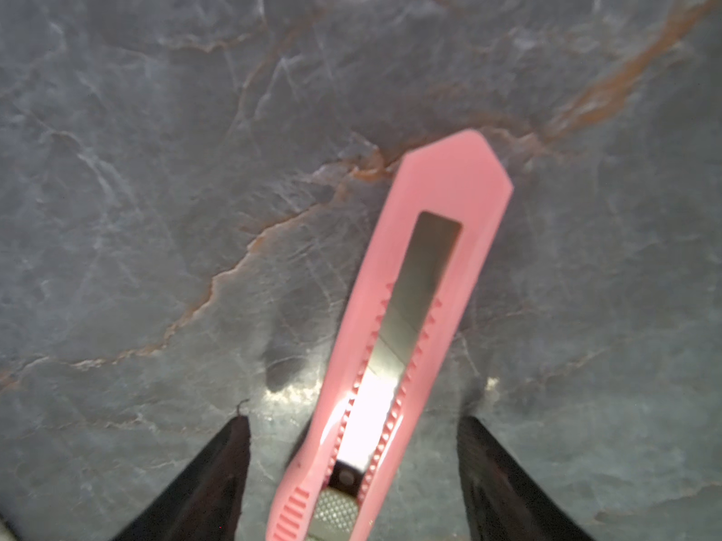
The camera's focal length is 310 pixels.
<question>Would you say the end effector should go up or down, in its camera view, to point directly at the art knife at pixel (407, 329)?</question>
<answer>Up</answer>
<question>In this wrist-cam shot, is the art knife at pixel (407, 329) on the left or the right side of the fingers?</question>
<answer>Right</answer>
